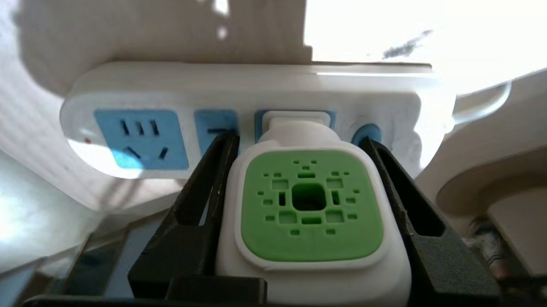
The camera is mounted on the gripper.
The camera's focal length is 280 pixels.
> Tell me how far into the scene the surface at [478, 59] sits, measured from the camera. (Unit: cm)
13.1 cm.
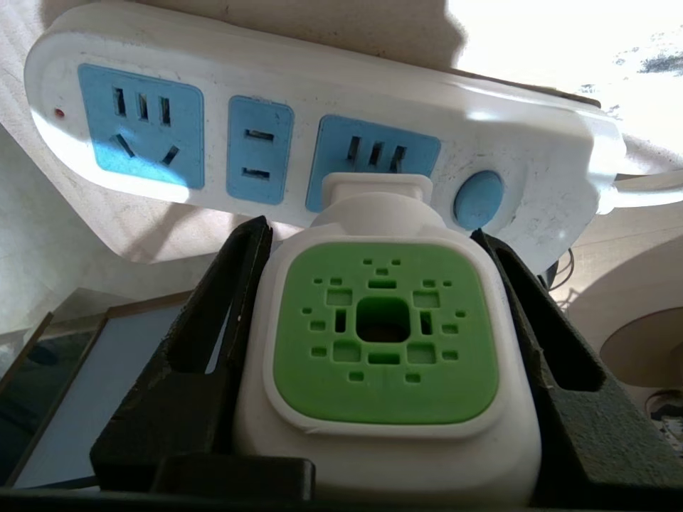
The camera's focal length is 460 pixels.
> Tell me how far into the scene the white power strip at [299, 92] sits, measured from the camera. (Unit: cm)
12.9 cm.
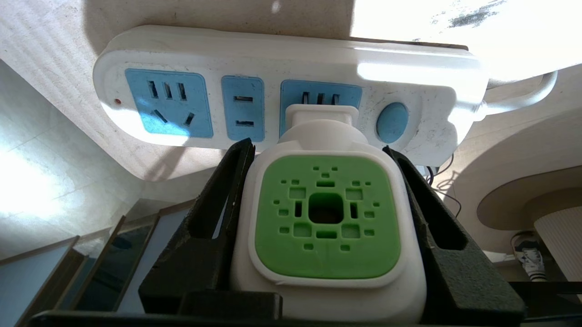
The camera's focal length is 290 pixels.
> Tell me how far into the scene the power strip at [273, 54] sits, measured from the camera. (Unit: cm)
13.0 cm.
